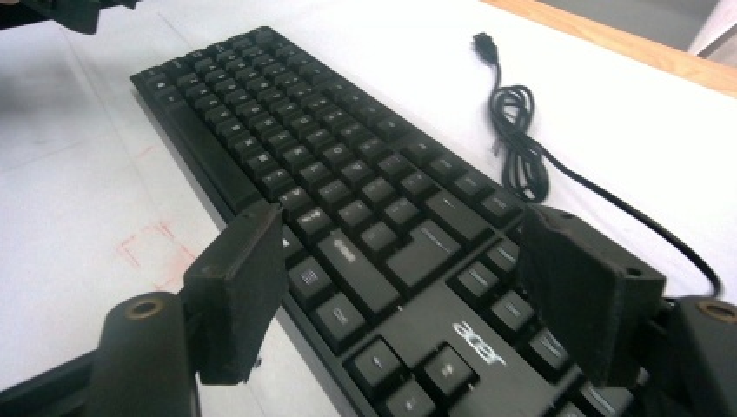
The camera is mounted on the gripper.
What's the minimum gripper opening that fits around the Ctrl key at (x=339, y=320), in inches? ~0.7in
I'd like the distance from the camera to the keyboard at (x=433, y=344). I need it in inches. ~6.0in
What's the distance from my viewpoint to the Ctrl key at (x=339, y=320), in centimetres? ~15.6cm
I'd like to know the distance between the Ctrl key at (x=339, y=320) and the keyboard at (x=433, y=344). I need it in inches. ~1.5in
